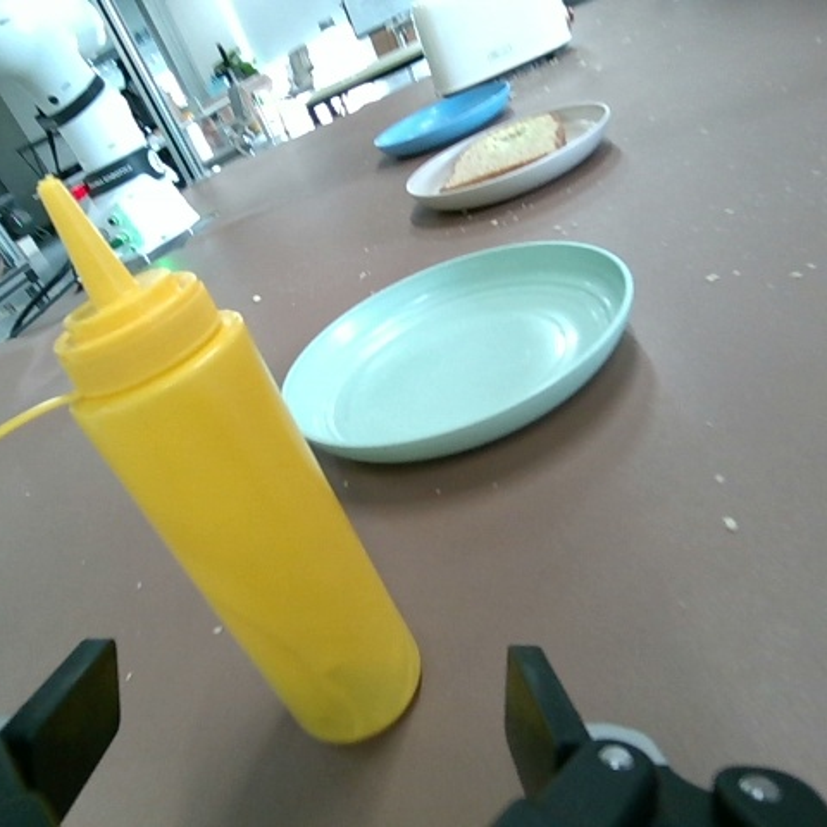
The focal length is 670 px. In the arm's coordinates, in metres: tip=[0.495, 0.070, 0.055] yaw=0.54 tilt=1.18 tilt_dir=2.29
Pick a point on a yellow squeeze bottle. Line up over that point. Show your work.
Yellow squeeze bottle: at (247, 519)
Spot straight below the gripper: (411, 786)
Gap right in the picture ≈ -0.005 m
Gap up in the picture ≈ 0.018 m
Picture right, in the arm's axes = (cos(yaw), sin(yaw)) = (cos(0.54), sin(0.54)) = (0.858, 0.514)
Picture up, in the arm's axes = (-sin(yaw), cos(yaw)) = (-0.514, 0.858)
Move = gap right × picture right + gap up × picture up = -0.005 × (0.858, 0.514) + 0.018 × (-0.514, 0.858) = (-0.014, 0.013) m
Target = tip + move = (0.495, 0.070) + (-0.014, 0.013) = (0.481, 0.083) m
Length of the move = √((-0.014)² + 0.013²) = 0.019 m
Already lined up (within 0.02 m)? 0.019 < 0.02, so yes
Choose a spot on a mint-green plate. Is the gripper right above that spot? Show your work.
Mint-green plate: at (471, 354)
Spot straight below the gripper: (411, 786)
Gap right in the picture ≈ 0.055 m
Gap up in the picture ≈ 0.234 m
Picture right, in the arm's axes = (cos(yaw), sin(yaw)) = (cos(0.54), sin(0.54)) = (0.858, 0.514)
Picture up, in the arm's axes = (-sin(yaw), cos(yaw)) = (-0.514, 0.858)
Move = gap right × picture right + gap up × picture up = 0.055 × (0.858, 0.514) + 0.234 × (-0.514, 0.858) = (-0.073, 0.229) m
Target = tip + move = (0.495, 0.070) + (-0.073, 0.229) = (0.422, 0.299) m
Length of the move = √((-0.073)² + 0.229²) = 0.240 m
Lined up (within 0.02 m)? 0.240 ≥ 0.02, so no
